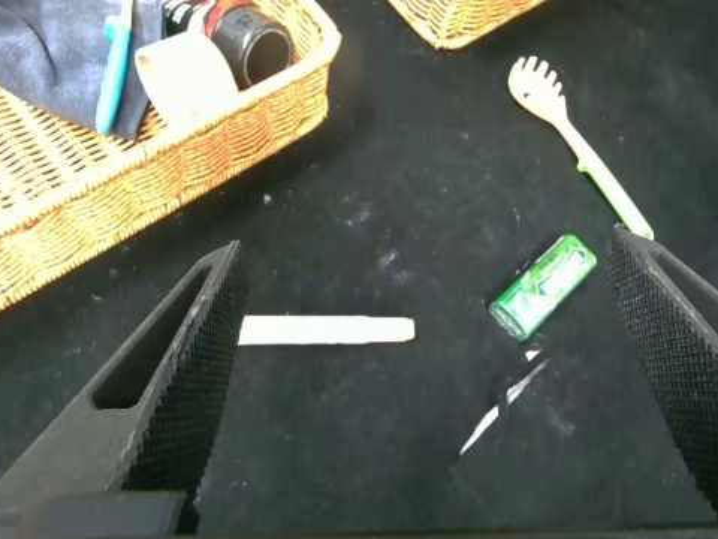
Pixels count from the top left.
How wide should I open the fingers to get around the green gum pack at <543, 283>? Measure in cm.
3.0
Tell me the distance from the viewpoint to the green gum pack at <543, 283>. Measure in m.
0.318
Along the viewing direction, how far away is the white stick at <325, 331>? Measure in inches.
11.3
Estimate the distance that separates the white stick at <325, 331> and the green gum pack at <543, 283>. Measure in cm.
14.6
